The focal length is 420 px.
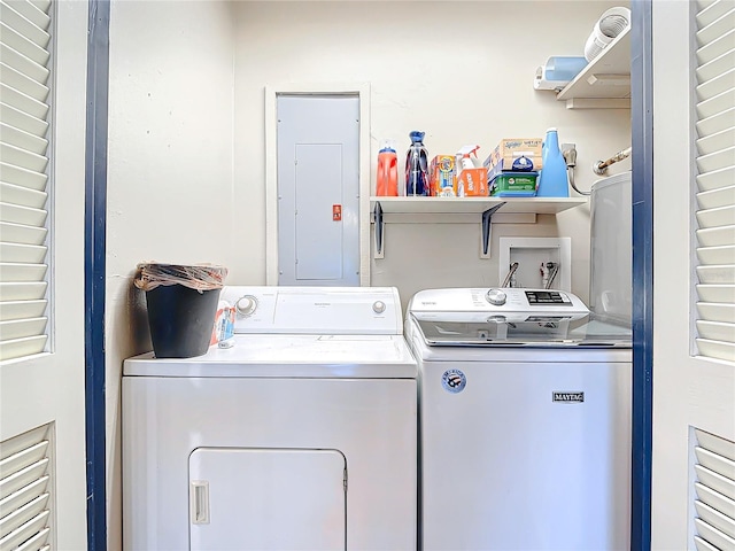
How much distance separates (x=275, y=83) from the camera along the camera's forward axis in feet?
6.77

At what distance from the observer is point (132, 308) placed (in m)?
1.23

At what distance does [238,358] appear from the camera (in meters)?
1.19

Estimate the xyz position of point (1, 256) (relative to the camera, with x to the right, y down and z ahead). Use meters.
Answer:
(-0.66, -0.03, 0.76)

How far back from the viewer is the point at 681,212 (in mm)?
841

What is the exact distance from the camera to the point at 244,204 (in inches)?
82.3

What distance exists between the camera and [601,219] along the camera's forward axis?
5.56ft

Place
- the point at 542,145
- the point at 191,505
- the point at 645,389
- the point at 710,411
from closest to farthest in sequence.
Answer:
the point at 710,411, the point at 645,389, the point at 191,505, the point at 542,145

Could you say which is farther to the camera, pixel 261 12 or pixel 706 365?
pixel 261 12

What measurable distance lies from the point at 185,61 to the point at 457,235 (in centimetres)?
137

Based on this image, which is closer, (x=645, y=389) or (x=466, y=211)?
(x=645, y=389)

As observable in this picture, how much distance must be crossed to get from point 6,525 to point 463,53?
2.31 meters

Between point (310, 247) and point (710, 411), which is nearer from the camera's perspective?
point (710, 411)

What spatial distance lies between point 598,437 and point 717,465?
34 centimetres

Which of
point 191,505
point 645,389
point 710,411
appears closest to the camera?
point 710,411

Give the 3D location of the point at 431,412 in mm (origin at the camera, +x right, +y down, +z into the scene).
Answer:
(169, 365, 1108)

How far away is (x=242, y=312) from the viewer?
5.63 ft

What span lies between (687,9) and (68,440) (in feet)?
5.08

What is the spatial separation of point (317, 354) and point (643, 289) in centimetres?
86

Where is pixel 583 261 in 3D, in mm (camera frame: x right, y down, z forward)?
(1063, -71, 2049)

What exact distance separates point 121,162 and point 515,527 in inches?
57.1

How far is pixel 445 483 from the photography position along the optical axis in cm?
111

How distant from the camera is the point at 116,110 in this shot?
1130 millimetres
